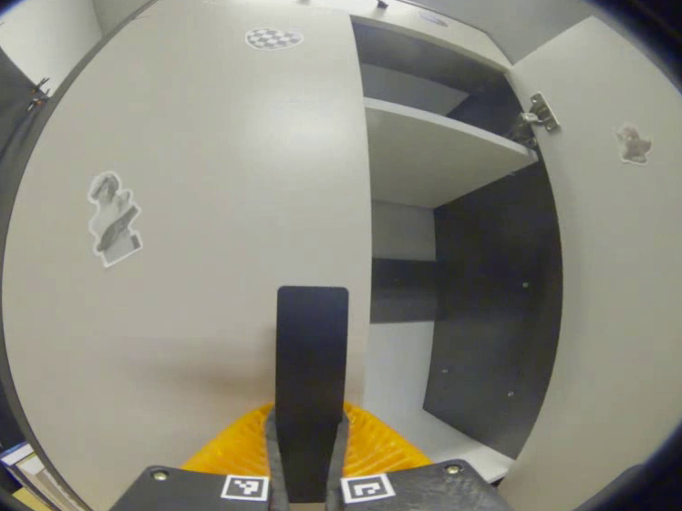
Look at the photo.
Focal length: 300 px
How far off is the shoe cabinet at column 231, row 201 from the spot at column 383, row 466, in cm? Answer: 16.9 centimetres.
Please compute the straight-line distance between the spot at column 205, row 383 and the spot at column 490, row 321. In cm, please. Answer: 37.0 centimetres.
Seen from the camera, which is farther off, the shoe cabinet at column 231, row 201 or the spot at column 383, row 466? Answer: The shoe cabinet at column 231, row 201.
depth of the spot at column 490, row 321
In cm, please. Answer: 36.9 centimetres.
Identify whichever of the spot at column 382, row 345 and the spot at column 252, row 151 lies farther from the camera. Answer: The spot at column 382, row 345.
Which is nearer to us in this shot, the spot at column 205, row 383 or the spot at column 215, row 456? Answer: The spot at column 215, row 456.
